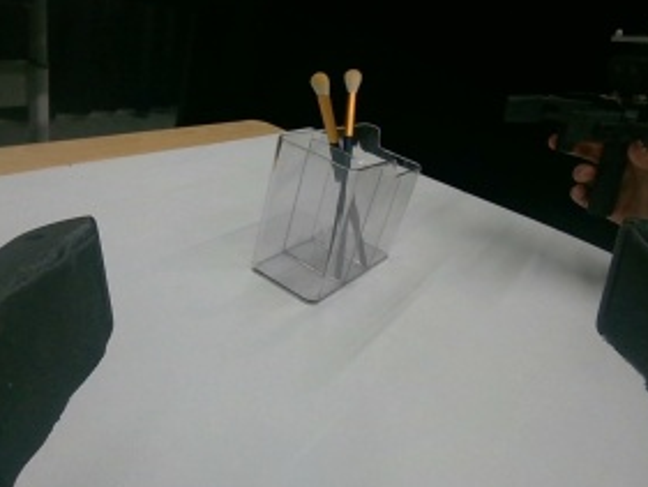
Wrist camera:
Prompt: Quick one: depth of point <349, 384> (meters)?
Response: 0.289 meters

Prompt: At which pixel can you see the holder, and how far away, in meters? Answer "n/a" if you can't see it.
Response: <330, 213>, 0.322 meters

